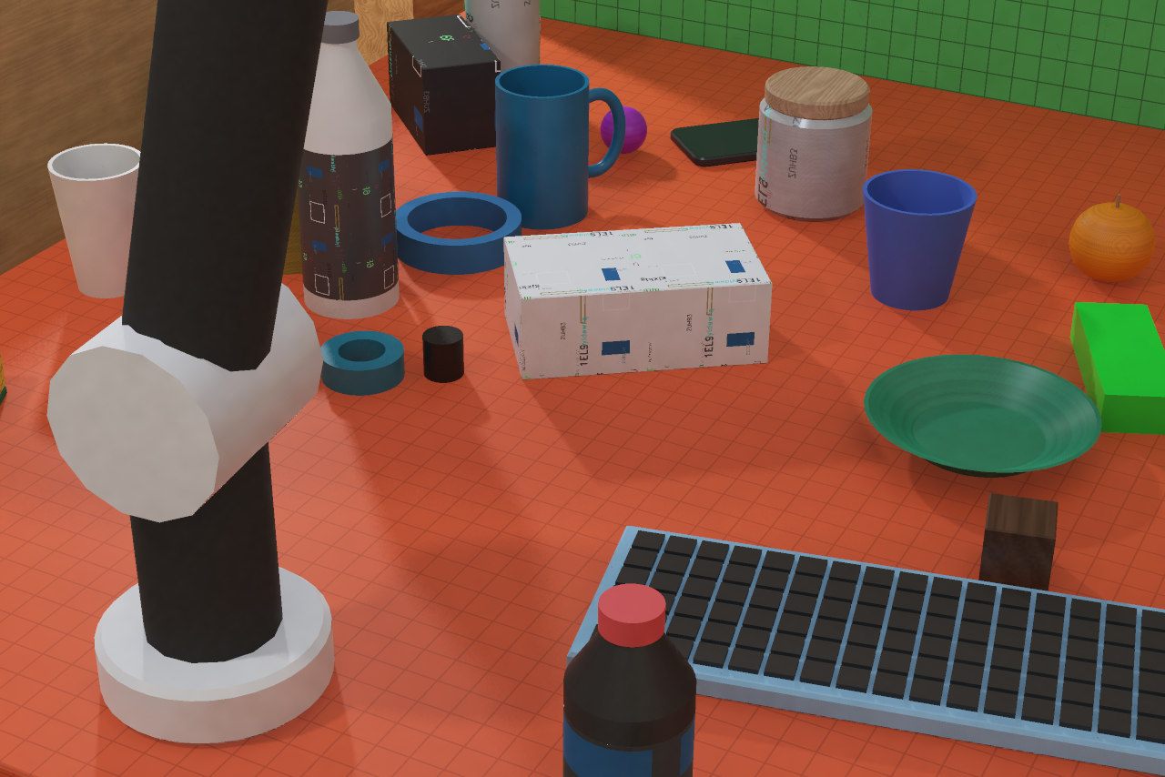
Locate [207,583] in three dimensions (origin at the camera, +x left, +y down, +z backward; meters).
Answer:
(0.187, 0.097, -0.990)

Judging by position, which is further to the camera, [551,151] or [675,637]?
[551,151]

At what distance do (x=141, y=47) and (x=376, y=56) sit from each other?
4.998 feet

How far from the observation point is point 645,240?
4.562ft

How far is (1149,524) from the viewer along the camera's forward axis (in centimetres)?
119.5

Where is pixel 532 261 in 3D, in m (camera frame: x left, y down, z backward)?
(0.034, -0.087, -1.360)

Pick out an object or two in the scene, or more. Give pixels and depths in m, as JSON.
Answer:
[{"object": "ball", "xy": [632, 131], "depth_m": 1.660}, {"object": "keyboard", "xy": [906, 648], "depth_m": 1.059}]

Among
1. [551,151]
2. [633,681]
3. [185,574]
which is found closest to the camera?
[633,681]

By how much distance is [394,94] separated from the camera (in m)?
1.754

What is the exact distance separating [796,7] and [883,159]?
243 mm

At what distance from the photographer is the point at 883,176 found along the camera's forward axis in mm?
1448

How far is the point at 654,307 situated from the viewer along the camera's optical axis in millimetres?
1330

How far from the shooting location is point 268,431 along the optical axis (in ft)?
3.176

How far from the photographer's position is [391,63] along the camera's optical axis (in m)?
1.745

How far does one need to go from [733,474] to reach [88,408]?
449 mm

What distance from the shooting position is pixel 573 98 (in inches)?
59.36

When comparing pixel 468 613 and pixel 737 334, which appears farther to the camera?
pixel 737 334

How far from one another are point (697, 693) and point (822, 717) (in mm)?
66
